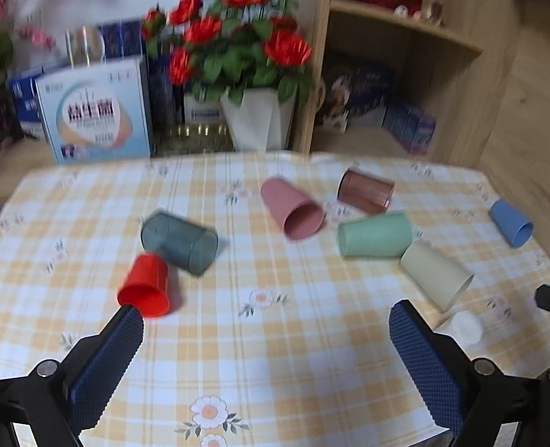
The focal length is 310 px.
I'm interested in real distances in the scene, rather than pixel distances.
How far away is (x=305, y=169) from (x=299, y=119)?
11.2cm

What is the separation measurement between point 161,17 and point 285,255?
1.781 feet

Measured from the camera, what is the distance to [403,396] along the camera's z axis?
0.987ft

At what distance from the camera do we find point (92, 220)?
0.472 meters

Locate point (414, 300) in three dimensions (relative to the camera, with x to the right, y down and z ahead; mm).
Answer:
(208, 115, 412)

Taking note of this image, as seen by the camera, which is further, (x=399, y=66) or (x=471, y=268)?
(x=399, y=66)

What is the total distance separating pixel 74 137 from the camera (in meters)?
0.611

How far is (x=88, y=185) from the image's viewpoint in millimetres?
544

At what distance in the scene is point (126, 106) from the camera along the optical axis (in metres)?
0.598

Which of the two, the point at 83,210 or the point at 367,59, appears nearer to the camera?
the point at 83,210

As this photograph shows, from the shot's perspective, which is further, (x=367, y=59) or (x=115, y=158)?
(x=367, y=59)

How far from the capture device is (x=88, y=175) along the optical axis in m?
0.571

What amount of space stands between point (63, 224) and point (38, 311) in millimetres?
187

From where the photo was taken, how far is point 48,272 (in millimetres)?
376

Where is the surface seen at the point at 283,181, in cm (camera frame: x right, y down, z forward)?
(1.4, -7.0, 50.4)

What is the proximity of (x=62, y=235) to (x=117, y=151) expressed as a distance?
0.304m

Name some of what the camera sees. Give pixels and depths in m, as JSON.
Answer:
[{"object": "white cup", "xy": [466, 327], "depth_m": 0.302}, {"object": "checked table", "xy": [315, 382], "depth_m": 0.314}]

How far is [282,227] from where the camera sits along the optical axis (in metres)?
0.451
